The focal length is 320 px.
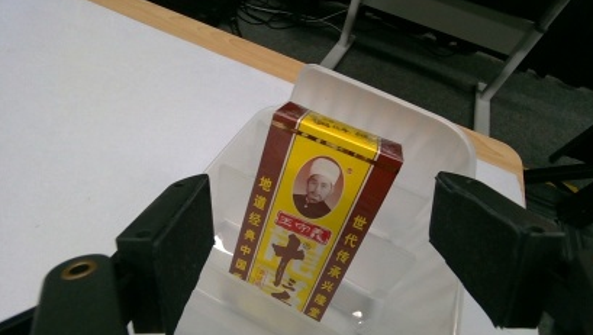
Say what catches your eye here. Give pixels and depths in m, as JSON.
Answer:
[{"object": "box", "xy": [318, 213], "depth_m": 0.151}]

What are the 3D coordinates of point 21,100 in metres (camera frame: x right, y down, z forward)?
(-0.241, -0.058, 0.272)

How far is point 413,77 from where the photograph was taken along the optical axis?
5.285ft

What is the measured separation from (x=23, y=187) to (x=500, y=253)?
289 millimetres

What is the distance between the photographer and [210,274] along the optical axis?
0.160 m

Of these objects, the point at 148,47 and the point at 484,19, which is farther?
the point at 484,19

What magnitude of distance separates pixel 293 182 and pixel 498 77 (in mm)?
1687

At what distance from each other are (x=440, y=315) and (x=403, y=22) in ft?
6.520

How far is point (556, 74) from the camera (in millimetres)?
1837

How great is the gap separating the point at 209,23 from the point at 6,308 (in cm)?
156.2

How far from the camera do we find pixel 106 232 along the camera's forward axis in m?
0.217

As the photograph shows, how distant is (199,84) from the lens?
0.328 m

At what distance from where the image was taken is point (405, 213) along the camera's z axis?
0.218m

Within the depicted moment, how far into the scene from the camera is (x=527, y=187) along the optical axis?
4.127ft

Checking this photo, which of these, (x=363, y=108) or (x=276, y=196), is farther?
(x=363, y=108)

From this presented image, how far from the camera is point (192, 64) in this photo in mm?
346

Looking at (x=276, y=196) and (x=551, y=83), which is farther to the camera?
(x=551, y=83)

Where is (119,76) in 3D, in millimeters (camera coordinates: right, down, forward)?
(-178, -92, 315)
